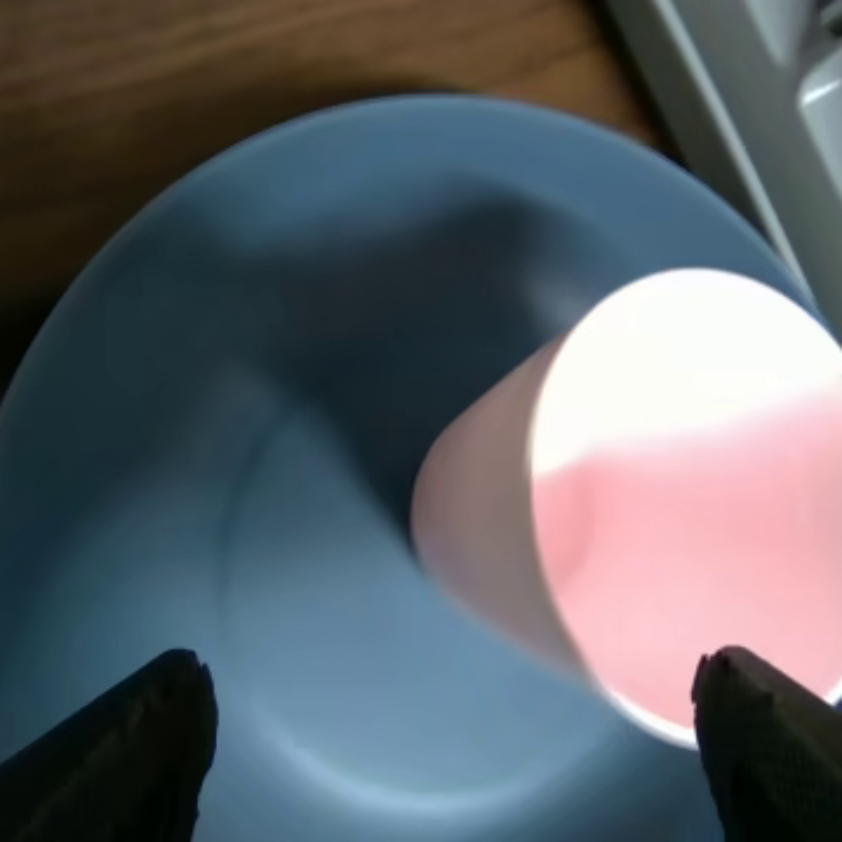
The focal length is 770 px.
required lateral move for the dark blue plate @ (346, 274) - left
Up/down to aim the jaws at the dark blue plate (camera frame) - up
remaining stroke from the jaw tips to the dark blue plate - 10.9 cm
